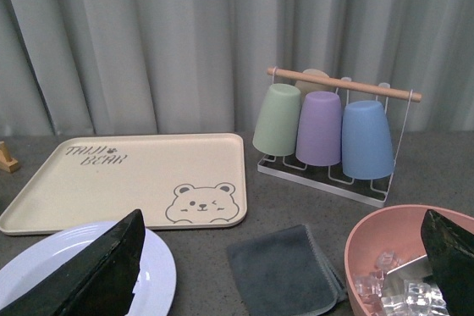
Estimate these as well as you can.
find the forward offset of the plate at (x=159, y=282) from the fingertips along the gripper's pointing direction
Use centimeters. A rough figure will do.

About 18 centimeters along the axis.

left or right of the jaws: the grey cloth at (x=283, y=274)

Right, as far as I can tell.

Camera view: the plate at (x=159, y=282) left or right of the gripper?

My answer: left.

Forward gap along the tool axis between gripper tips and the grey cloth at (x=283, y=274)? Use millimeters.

That'd be 208 millimeters.

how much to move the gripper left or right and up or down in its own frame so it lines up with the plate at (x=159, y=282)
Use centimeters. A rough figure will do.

Shift 11 centimeters left and 27 centimeters down.

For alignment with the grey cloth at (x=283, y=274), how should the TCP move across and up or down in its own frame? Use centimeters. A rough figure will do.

Go 4 centimeters right and 29 centimeters down.

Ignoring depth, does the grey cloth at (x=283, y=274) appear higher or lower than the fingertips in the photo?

In the photo, the grey cloth at (x=283, y=274) appears lower than the fingertips.

